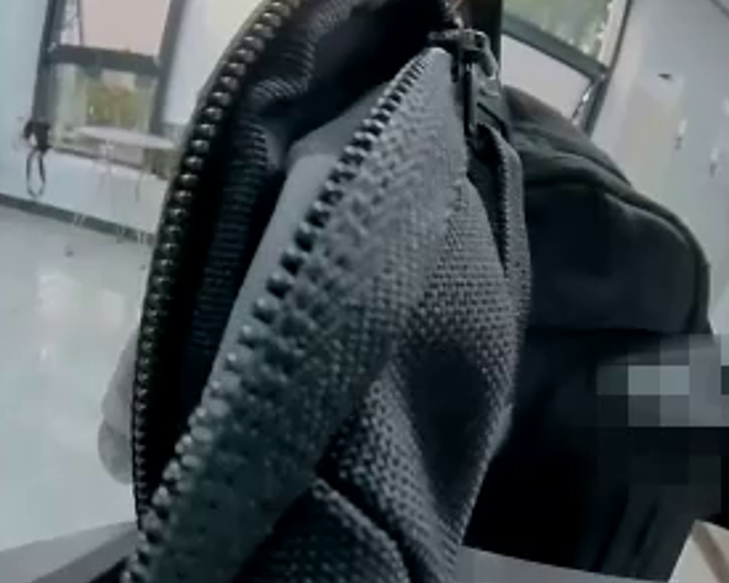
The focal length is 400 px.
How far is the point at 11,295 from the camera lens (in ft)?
3.878

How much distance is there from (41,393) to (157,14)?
2.300 meters

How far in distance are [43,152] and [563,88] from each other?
325.2 cm

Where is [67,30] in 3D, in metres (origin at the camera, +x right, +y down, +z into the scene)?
(-1.731, -1.760, 1.861)

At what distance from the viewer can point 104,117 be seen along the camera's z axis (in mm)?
2091

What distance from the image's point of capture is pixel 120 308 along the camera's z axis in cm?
143.3

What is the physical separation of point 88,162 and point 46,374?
158.8 centimetres

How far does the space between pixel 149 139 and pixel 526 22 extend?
229.3 centimetres

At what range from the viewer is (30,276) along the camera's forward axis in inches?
52.90

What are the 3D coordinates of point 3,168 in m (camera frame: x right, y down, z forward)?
(-2.205, -0.874, 1.832)

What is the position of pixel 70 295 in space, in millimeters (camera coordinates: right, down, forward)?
(-1196, -4, 1356)

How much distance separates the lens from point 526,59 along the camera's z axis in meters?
2.388

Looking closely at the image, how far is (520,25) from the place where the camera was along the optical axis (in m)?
2.285

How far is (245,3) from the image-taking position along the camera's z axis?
6.692ft

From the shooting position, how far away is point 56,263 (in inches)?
60.43

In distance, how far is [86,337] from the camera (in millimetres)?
1173
